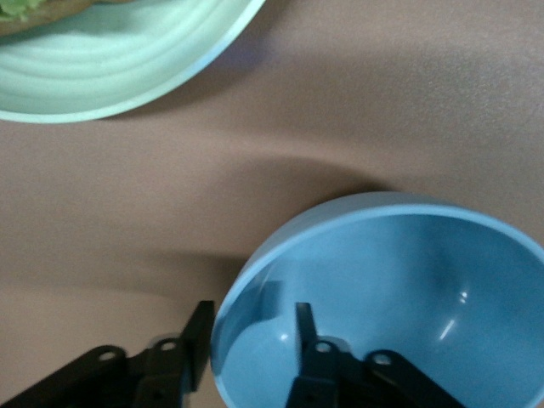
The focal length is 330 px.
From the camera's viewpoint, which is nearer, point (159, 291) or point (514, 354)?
point (514, 354)

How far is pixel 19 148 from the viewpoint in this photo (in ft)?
0.495

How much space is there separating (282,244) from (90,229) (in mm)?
115

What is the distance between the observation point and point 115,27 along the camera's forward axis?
0.127 meters

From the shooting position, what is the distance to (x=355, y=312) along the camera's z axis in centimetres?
17.6

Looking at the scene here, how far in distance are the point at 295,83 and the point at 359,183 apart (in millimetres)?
54

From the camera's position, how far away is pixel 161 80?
0.115 meters

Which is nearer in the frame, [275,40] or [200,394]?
[275,40]

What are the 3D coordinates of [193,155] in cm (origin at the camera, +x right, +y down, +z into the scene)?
(-3.7, -2.4, 15.1)

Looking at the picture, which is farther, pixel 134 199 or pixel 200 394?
pixel 200 394

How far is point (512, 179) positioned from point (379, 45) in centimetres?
9.0

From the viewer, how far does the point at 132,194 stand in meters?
0.160

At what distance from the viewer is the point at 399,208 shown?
99 millimetres

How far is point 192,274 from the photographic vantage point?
0.178m

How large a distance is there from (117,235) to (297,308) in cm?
9.8

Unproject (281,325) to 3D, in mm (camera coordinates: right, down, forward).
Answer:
(4, 63, 175)

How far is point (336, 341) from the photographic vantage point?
175mm

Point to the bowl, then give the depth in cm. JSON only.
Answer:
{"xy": [409, 288], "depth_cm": 16.8}
